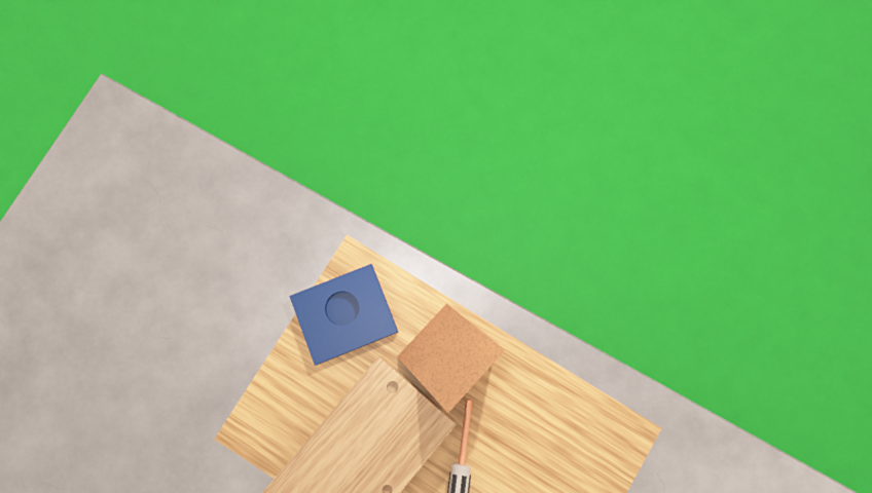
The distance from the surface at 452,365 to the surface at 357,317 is 5 in.
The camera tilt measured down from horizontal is 81 degrees.
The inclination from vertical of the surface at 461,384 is 37 degrees.
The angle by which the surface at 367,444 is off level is 0 degrees.
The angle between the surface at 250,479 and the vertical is 90 degrees.
